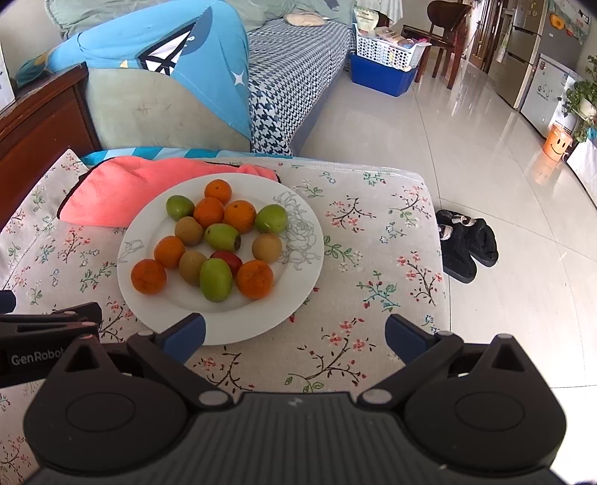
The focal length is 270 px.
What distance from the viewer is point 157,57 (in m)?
0.285

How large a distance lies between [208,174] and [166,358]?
0.292 metres

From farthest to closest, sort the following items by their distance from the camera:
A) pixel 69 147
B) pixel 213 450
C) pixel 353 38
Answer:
pixel 353 38 → pixel 69 147 → pixel 213 450

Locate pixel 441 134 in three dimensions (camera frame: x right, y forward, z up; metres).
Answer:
(0.744, 1.173, 0.591)

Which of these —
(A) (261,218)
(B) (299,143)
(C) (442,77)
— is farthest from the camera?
(C) (442,77)

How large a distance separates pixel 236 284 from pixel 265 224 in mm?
66

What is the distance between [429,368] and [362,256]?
215 mm

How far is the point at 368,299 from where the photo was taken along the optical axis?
0.805 feet

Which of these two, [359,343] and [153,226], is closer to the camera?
[359,343]

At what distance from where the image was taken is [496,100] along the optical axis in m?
1.926

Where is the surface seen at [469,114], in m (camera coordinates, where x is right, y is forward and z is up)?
(1.190, 1.447, 0.927)

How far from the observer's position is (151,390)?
5.3 centimetres

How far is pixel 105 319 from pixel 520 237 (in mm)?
1164

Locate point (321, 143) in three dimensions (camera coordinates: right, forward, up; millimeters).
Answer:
(105, 1004, 409)

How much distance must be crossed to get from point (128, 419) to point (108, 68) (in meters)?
0.498

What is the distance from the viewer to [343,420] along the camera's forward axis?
0.049 meters

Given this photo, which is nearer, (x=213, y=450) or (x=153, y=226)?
(x=213, y=450)

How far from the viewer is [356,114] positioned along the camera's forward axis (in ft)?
3.955

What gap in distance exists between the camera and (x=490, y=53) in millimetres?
2482

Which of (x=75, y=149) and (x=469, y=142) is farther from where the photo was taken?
(x=469, y=142)

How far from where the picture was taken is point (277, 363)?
0.206 metres

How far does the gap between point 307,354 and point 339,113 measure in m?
1.239

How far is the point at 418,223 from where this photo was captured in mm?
305
